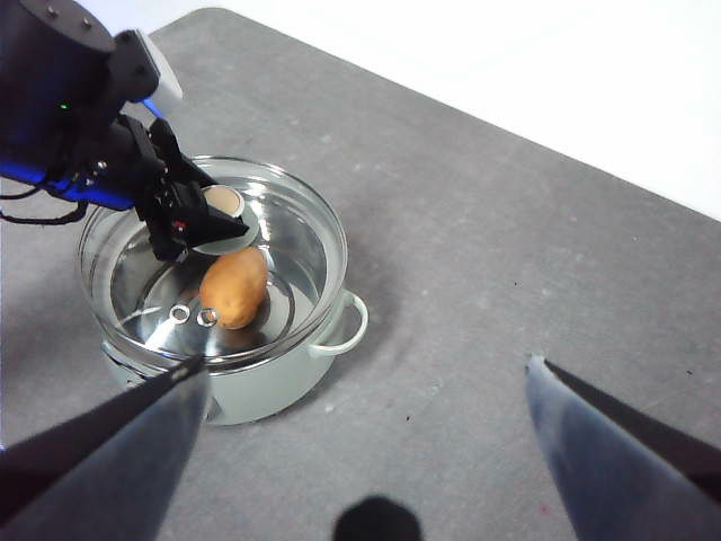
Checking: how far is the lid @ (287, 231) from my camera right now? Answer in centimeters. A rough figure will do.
Approximately 55 centimeters
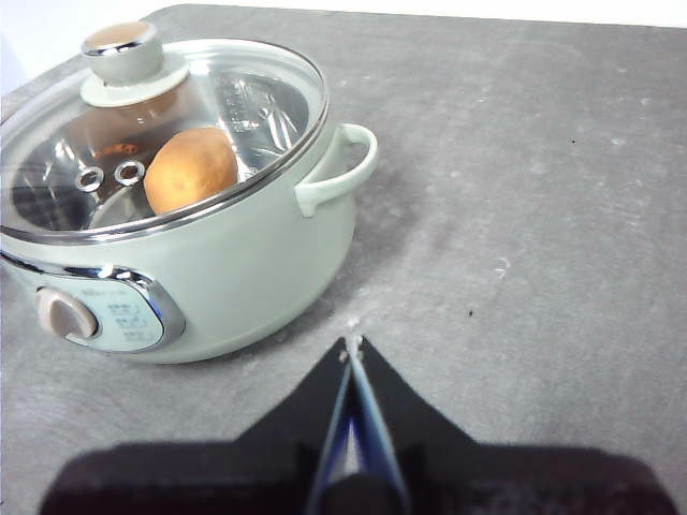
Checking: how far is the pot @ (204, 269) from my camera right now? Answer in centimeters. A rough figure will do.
Approximately 28 centimeters
